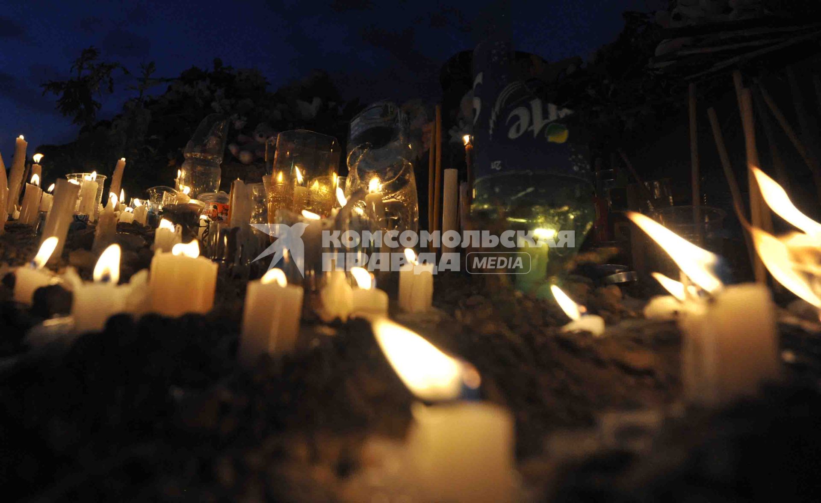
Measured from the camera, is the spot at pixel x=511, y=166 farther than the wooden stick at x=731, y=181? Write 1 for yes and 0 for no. 1
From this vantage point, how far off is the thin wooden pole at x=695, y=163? Depth: 15.0 inches.
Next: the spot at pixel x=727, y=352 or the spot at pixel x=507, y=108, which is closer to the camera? Looks like the spot at pixel x=727, y=352.
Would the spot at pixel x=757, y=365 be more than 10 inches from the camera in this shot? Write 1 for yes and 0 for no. 0
